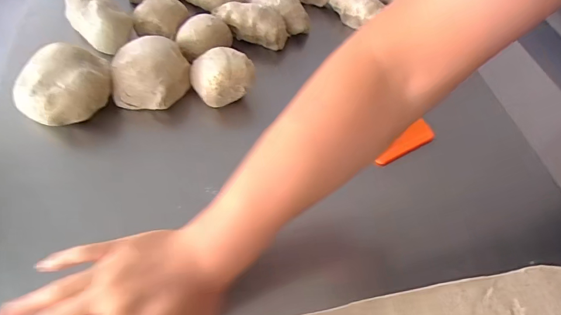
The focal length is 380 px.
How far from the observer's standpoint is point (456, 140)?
22.86 inches

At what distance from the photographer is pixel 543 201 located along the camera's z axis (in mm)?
552

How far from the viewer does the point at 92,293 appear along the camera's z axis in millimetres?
331

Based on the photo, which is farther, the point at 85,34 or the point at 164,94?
the point at 85,34

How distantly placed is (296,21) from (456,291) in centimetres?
47.4

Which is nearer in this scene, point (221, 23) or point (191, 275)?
point (191, 275)

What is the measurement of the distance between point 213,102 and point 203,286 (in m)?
0.28

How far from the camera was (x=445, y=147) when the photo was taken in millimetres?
587

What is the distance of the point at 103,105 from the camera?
509 millimetres

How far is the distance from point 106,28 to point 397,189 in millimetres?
512

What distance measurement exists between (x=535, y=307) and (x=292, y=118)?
1.138 ft

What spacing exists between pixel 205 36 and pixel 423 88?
1.287 feet

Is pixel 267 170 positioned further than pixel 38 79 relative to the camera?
No

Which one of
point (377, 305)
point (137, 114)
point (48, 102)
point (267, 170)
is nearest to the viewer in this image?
point (267, 170)

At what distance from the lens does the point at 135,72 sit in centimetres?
50.9

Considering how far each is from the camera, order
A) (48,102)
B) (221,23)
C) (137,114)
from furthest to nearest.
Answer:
(221,23)
(137,114)
(48,102)

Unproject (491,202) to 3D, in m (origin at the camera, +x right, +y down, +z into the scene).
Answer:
(0.324, 0.070, 0.582)

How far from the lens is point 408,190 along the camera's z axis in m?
0.61

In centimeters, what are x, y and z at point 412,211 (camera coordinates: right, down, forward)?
(21.2, 8.7, 61.0)

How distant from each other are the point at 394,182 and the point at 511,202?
0.562 feet

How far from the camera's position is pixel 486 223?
1.906 ft

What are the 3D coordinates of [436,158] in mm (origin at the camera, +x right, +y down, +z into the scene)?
(244, 1, 592)

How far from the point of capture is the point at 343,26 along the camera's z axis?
707mm
